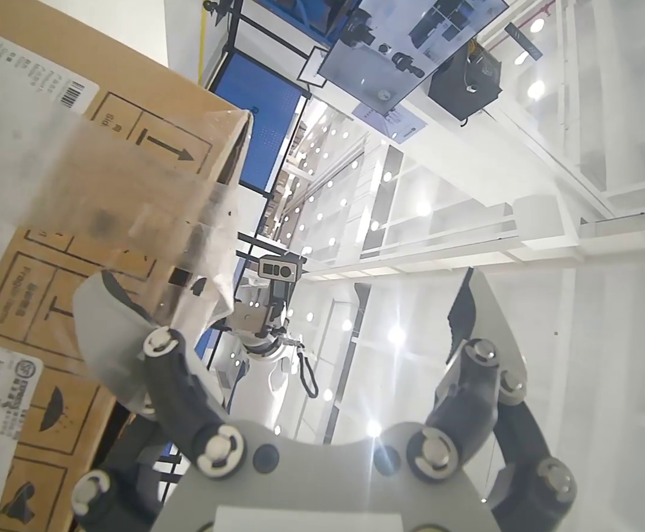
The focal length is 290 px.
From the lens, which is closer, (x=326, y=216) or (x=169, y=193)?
(x=169, y=193)

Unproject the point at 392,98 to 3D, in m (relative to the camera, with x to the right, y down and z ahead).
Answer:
(0.707, -1.681, 2.762)

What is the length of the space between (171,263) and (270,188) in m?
3.443

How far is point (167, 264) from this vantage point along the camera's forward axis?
0.126 metres

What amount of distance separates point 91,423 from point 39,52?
0.152 metres

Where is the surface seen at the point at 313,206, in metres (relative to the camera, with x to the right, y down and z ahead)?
(-0.209, -1.433, 6.884)

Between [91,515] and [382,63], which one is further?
[382,63]

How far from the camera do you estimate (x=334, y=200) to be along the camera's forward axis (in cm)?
681.0

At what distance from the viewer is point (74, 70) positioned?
10.9 cm

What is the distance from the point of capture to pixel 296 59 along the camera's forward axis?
318.5 centimetres

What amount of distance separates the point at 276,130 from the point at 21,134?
3.763 metres

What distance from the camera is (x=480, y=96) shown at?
317.3 centimetres

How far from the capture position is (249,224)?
3274 millimetres

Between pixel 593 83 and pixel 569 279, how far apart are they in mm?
3568

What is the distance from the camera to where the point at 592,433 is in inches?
160.88

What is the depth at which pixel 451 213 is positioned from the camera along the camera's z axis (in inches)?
220.20

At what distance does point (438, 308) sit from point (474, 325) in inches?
246.66

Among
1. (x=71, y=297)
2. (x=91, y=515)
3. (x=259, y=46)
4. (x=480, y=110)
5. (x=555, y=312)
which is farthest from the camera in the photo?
(x=555, y=312)

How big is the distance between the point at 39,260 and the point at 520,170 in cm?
524.0

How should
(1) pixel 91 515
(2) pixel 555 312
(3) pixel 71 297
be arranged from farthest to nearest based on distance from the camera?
(2) pixel 555 312, (3) pixel 71 297, (1) pixel 91 515

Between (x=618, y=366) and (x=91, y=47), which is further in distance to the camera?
(x=618, y=366)

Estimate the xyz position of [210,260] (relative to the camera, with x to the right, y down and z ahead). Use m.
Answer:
(-0.056, -0.003, 0.142)

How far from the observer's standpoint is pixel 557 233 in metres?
4.517
